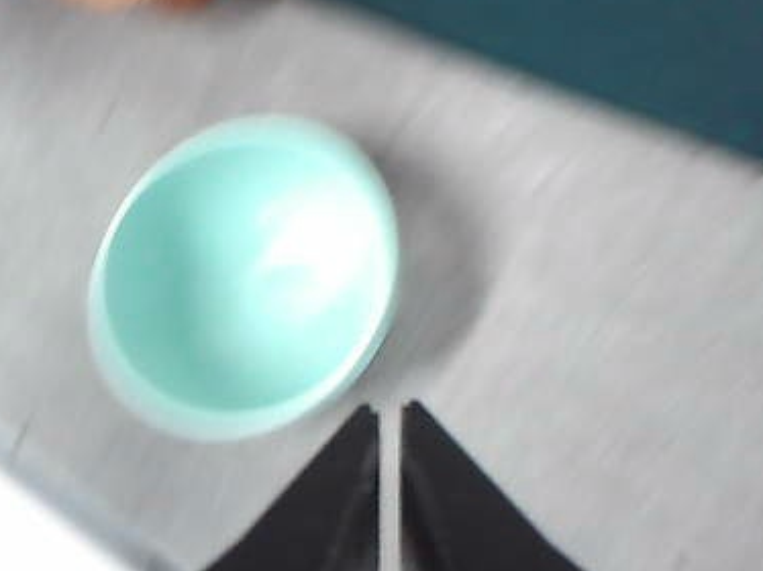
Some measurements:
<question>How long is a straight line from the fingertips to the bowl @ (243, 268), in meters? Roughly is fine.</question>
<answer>approx. 0.29 meters</answer>
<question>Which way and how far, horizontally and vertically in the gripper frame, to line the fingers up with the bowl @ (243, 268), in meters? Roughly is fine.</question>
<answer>0.06 meters left; 0.10 meters down</answer>
